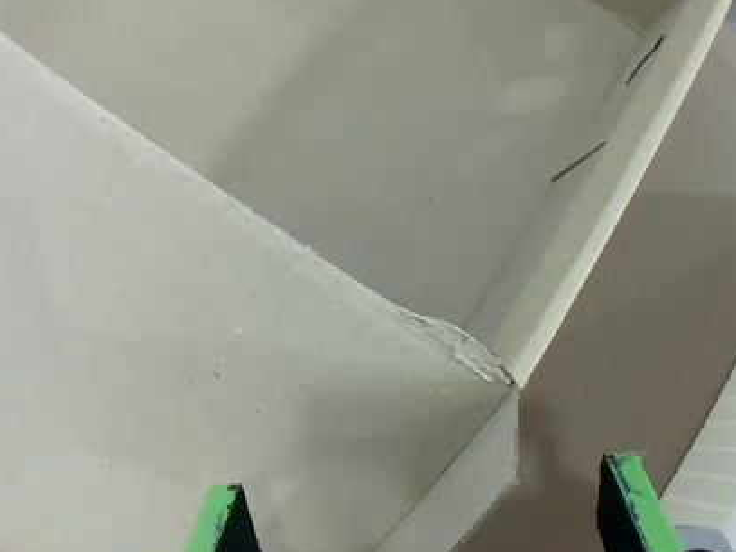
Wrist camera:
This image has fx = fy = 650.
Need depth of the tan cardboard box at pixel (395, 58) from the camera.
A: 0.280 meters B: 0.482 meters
A: 0.280 meters
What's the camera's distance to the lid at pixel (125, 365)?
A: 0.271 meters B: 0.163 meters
B: 0.163 meters
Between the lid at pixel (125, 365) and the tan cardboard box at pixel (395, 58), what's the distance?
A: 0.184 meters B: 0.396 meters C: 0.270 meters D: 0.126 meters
A: 0.184 meters
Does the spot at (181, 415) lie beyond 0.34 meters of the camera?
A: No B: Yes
A: No
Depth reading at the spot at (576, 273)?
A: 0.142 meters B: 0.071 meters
A: 0.142 meters
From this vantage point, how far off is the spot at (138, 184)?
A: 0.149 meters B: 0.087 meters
A: 0.149 meters
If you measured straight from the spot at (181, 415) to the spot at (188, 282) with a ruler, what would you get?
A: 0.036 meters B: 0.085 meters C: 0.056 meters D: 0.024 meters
A: 0.036 meters
